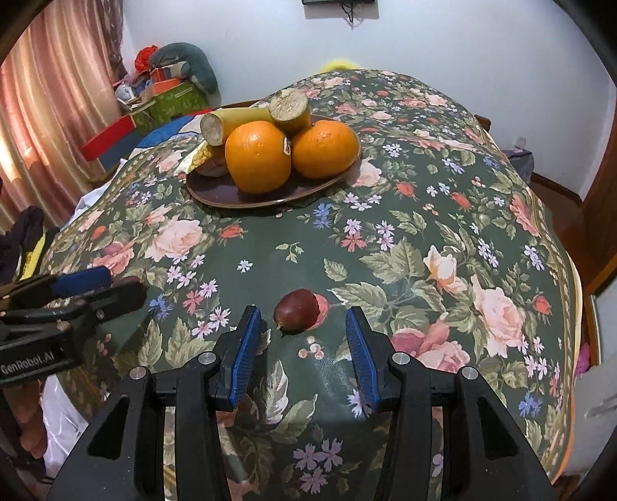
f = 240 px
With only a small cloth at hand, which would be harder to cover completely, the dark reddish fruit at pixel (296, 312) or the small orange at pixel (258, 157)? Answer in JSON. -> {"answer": "the small orange"}
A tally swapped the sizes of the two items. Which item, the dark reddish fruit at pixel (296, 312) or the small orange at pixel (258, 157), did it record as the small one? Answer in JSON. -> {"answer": "the small orange"}
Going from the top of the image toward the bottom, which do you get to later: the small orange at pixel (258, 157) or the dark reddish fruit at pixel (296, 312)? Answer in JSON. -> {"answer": "the dark reddish fruit"}
